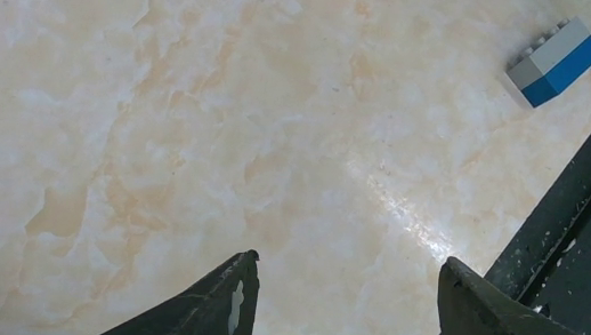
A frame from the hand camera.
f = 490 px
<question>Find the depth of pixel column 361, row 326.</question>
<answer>33.3 cm.</answer>
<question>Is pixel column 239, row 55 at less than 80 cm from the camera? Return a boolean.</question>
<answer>True</answer>
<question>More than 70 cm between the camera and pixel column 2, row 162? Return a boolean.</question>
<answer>False</answer>
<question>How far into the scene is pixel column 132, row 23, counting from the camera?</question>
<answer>35.9 cm.</answer>
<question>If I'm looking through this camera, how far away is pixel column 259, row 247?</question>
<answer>33.6 cm.</answer>
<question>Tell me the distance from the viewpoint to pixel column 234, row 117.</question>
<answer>35.5 cm.</answer>
